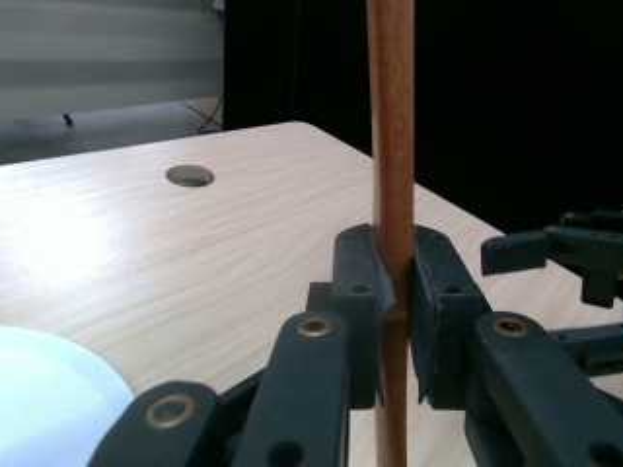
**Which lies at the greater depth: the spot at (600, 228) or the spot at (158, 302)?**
The spot at (158, 302).

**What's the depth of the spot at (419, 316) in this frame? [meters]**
Approx. 0.085 m.

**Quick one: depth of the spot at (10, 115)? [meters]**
Approx. 1.296 m.

